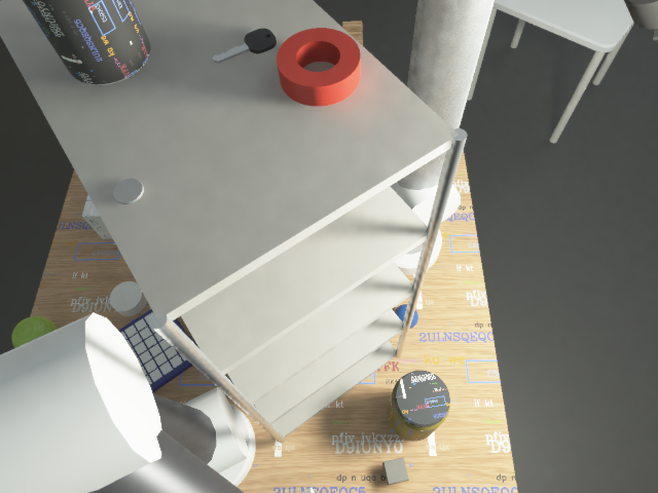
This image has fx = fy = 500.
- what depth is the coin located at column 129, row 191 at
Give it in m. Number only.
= 0.333
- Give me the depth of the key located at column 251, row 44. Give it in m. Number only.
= 0.393
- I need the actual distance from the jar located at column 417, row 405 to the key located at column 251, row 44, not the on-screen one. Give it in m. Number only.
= 0.494
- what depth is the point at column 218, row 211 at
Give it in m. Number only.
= 0.325
